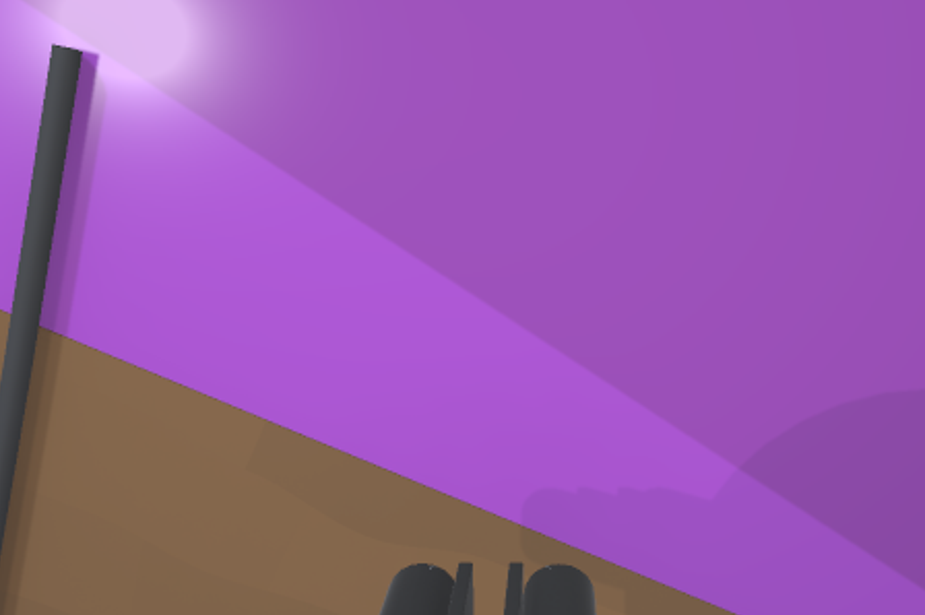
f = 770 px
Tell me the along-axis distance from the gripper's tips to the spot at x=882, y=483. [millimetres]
Approx. 33 millimetres.
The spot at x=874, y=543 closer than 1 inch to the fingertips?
nope
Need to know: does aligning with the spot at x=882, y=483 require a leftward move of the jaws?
nope
